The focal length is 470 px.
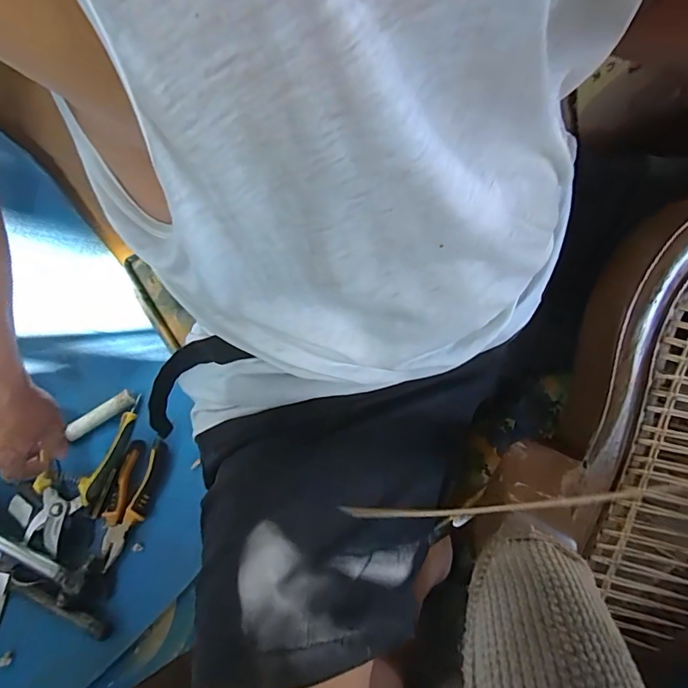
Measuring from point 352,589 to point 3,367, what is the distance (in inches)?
14.18

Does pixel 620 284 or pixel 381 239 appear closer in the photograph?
pixel 381 239

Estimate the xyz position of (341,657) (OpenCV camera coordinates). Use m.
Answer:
(-0.002, 0.217, 0.327)

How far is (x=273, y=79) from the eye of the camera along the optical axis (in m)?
0.153

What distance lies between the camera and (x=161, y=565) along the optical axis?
59.2cm

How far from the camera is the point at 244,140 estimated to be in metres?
0.173

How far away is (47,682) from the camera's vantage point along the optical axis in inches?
20.93

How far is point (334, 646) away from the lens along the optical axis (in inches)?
12.84

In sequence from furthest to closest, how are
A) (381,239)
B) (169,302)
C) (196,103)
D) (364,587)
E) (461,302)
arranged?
(169,302) → (364,587) → (461,302) → (381,239) → (196,103)

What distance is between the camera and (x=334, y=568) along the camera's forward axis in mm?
336

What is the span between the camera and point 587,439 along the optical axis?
381 millimetres

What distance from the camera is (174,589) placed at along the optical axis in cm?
58.5

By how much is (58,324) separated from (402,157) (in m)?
0.659

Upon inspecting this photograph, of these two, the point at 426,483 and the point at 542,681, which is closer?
the point at 542,681

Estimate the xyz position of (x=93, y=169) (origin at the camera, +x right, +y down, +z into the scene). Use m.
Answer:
(-0.148, -0.103, 0.279)

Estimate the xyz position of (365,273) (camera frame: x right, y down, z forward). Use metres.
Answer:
(0.011, -0.037, 0.246)

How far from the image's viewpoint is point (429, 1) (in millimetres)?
154

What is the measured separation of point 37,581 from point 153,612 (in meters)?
0.140

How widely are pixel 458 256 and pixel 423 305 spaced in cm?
3.7

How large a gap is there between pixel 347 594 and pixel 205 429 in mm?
172

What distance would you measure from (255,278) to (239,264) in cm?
1.3

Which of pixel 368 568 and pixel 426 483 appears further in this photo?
pixel 426 483

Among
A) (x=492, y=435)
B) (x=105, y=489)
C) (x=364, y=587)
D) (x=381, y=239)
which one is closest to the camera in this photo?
(x=381, y=239)
